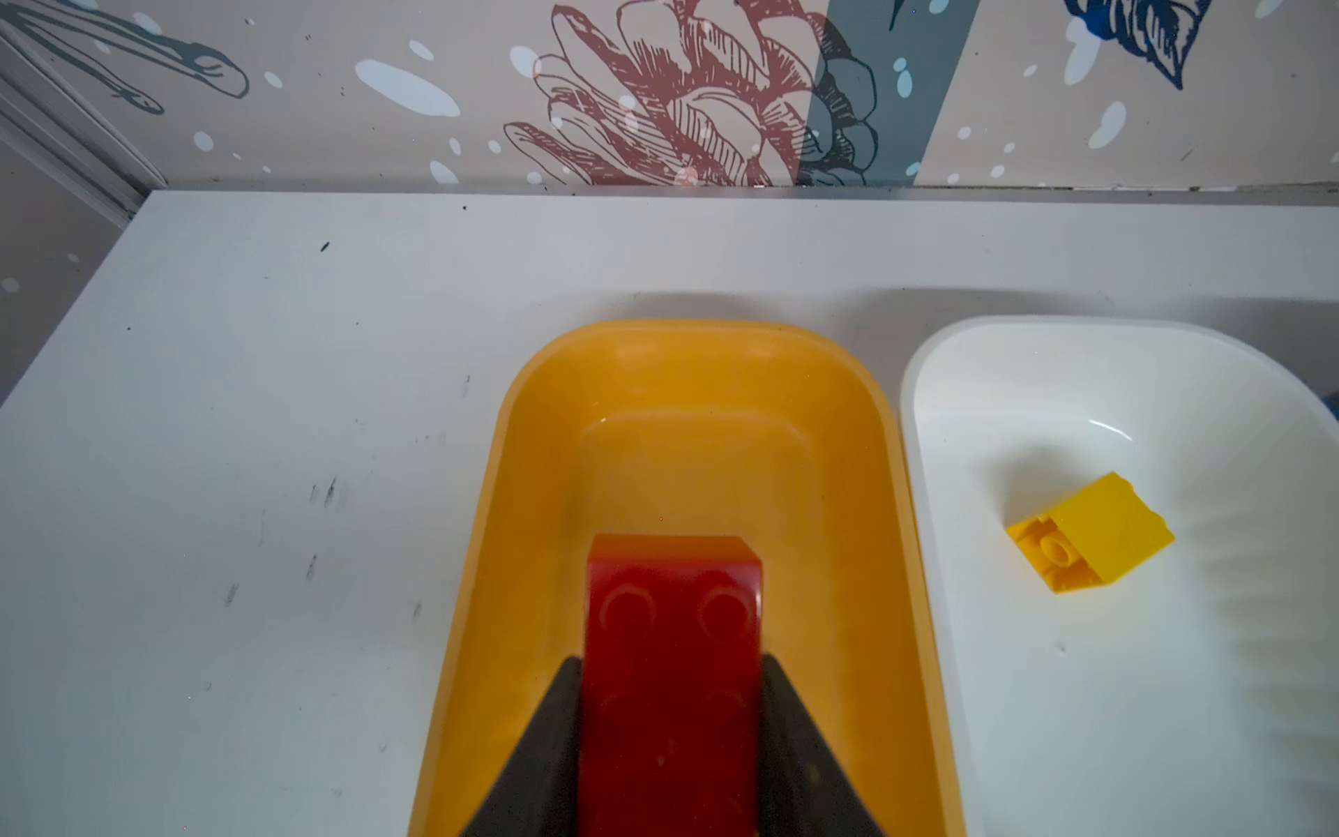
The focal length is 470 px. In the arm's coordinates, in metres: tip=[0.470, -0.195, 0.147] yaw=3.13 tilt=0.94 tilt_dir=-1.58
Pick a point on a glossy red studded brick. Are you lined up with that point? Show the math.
Glossy red studded brick: at (672, 653)
Going straight down, the gripper lands at: (666, 675)
Error right in the picture ≈ 0.001 m
Error up in the picture ≈ 0.003 m
Picture right, in the arm's axes = (cos(yaw), sin(yaw)) = (cos(3.13), sin(3.13)) = (-1.000, 0.012)
Picture up, in the arm's axes = (-sin(yaw), cos(yaw)) = (-0.012, -1.000)
Move = error right × picture right + error up × picture up = 0.001 × (-1.000, 0.012) + 0.003 × (-0.012, -1.000) = (-0.001, -0.003) m
Target = tip + move = (0.470, -0.195) + (-0.001, -0.003) = (0.469, -0.198) m
Length of the move = √((-0.001)² + (-0.003)²) = 0.003 m
Lined up (within 0.02 m)? 0.003 < 0.02, so yes
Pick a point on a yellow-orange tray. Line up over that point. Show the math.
Yellow-orange tray: at (507, 448)
Going straight down, the gripper lands at: (666, 675)
Error right in the picture ≈ -0.066 m
Error up in the picture ≈ 0.076 m
Picture right, in the arm's axes = (cos(yaw), sin(yaw)) = (cos(3.13), sin(3.13)) = (-1.000, 0.012)
Picture up, in the arm's axes = (-sin(yaw), cos(yaw)) = (-0.012, -1.000)
Move = error right × picture right + error up × picture up = -0.066 × (-1.000, 0.012) + 0.076 × (-0.012, -1.000) = (0.065, -0.077) m
Target = tip + move = (0.470, -0.195) + (0.065, -0.077) = (0.535, -0.272) m
Length of the move = √(0.065² + (-0.077)²) = 0.101 m
Lined up to begin with (within 0.02 m)? 0.101 ≥ 0.02, so no
